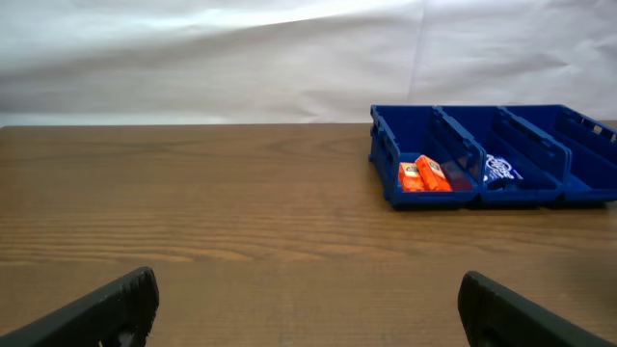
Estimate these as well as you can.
side offset from the gripper to the small orange mint box at (x=431, y=173):
15 centimeters to the right
forward reach from fingertips to the small orange mint box at (x=431, y=173):
29 centimeters
